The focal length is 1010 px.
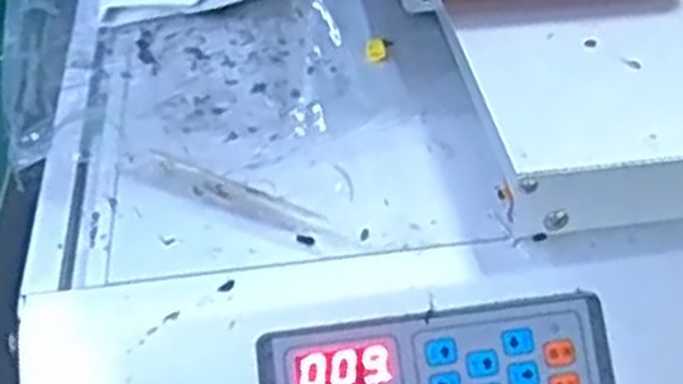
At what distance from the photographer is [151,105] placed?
436 mm

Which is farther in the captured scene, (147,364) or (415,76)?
(415,76)

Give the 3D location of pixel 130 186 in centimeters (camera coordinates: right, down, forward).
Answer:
(-7.9, -0.2, 39.1)

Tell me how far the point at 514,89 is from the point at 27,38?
0.24 m

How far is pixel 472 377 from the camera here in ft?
1.09

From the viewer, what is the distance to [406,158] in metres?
0.40

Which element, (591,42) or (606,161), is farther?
(591,42)

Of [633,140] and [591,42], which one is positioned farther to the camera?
[591,42]

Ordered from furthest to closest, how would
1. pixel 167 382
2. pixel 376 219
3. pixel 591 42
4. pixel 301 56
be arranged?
pixel 301 56 > pixel 591 42 > pixel 376 219 > pixel 167 382

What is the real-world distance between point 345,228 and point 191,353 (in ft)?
0.23

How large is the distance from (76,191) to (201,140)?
5.3 cm

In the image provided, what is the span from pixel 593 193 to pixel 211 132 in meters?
0.16

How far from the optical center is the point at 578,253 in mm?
352

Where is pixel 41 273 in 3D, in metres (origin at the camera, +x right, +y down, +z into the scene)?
(-0.101, 0.027, 0.355)

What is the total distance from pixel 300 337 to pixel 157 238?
69mm

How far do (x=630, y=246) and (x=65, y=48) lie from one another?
0.28 meters

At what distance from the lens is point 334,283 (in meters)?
0.34

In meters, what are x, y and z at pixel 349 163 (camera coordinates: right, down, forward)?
(0.003, -0.011, 0.397)

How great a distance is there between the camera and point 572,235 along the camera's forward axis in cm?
35.5

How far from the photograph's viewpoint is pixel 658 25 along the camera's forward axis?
42.2 centimetres

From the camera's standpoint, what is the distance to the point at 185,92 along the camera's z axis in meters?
0.44

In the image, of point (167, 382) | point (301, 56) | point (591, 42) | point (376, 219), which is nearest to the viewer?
point (167, 382)

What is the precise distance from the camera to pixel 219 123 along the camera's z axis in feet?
1.39
